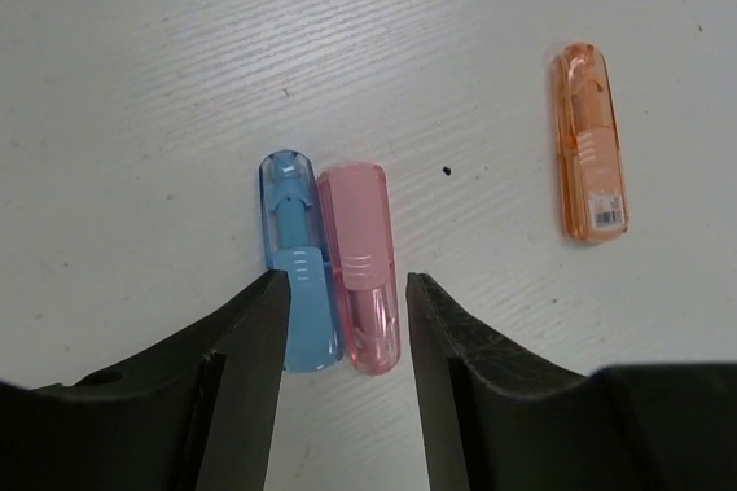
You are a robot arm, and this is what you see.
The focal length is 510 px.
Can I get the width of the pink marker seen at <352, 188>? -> 1.0 inches
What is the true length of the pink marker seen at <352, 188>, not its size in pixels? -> 3.4 inches
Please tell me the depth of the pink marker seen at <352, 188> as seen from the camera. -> 7.6 inches
